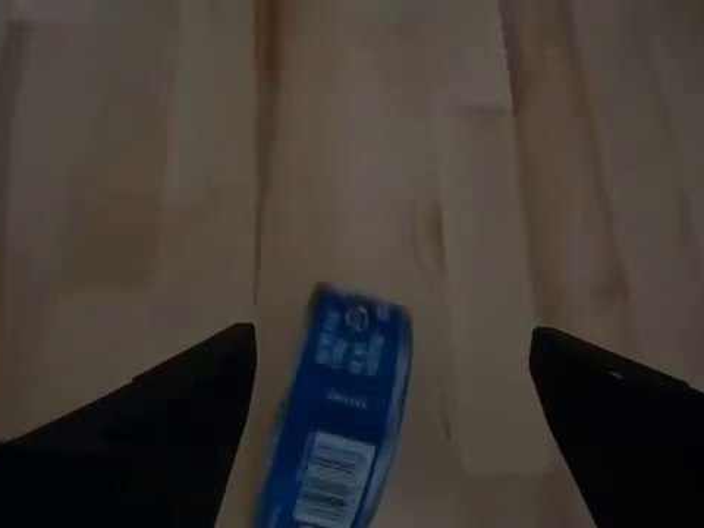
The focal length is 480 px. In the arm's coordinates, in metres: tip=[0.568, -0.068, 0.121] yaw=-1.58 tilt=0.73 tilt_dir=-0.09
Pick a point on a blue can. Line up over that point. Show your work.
Blue can: at (336, 426)
Where the gripper would land: (365, 402)
Error right in the image: about -0.014 m
Error up in the image: about -0.015 m
Image right, in the arm's axes = (cos(yaw), sin(yaw)) = (cos(-1.58), sin(-1.58)) = (-0.009, -1.000)
Image up, in the arm's axes = (-sin(yaw), cos(yaw)) = (1.000, -0.009)
Move = error right * image right + error up * image up = -0.014 * (-0.009, -1.000) + (-0.015) * (1.000, -0.009) = (-0.015, 0.014) m
Goal = tip + move = (0.568, -0.068) + (-0.015, 0.014) = (0.553, -0.054) m
Distance to move = sqrt((-0.015)^2 + 0.014^2) = 0.021 m
Lined up to begin with (within 0.02 m)? 0.021 >= 0.02, so no
